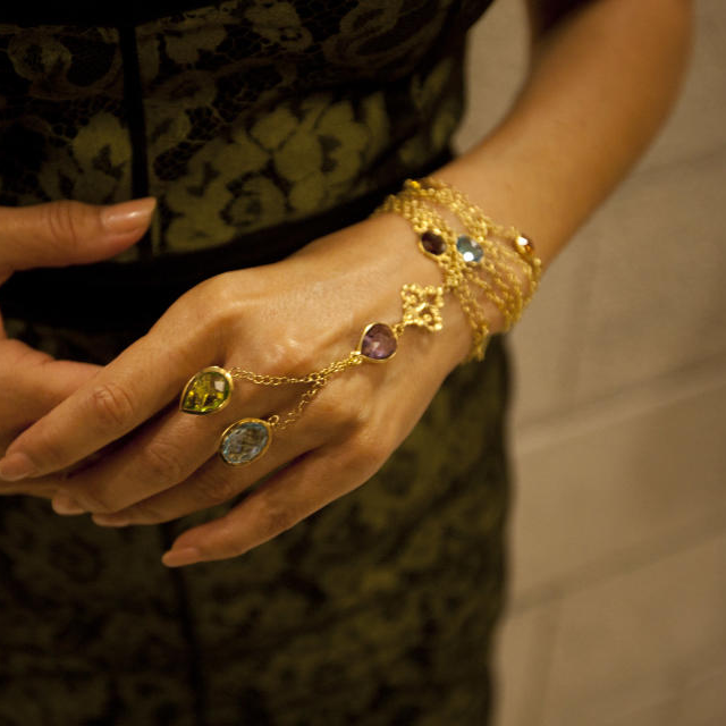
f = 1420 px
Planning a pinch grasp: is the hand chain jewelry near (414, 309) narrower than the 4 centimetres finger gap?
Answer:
no
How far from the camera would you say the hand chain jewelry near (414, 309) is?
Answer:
481 millimetres
